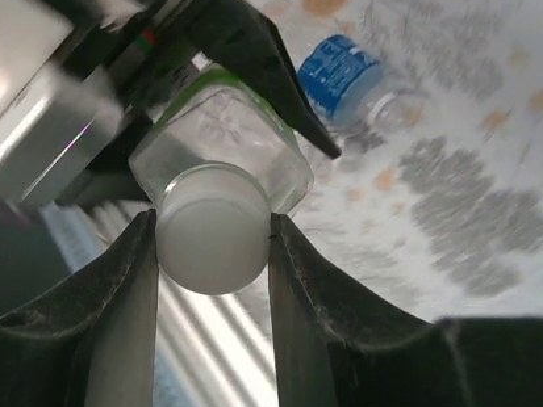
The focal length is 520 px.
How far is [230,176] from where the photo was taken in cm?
14.4

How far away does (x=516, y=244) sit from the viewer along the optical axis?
0.400 metres

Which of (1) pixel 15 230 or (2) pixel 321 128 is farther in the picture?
(1) pixel 15 230

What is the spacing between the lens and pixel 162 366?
0.487 metres

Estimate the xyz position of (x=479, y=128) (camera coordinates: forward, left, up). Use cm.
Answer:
(42.5, -16.5, 6.1)

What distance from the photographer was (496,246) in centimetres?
40.5

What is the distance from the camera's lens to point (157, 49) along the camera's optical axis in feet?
0.567

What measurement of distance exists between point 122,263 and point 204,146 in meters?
0.082

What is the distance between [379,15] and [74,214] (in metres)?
0.380

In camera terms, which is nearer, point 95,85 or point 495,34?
point 95,85

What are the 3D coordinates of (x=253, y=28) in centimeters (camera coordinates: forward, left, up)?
(17.8, 0.6, 6.2)

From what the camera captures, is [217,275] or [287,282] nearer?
[287,282]

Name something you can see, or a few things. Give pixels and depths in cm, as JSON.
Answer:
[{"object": "blue-labelled bottle", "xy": [342, 78], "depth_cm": 40.9}]

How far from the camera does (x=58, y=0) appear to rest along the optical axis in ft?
0.381

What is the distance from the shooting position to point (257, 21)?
7.00 inches

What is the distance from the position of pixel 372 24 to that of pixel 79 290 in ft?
1.465

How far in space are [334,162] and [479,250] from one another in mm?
135

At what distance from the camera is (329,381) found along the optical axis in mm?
71
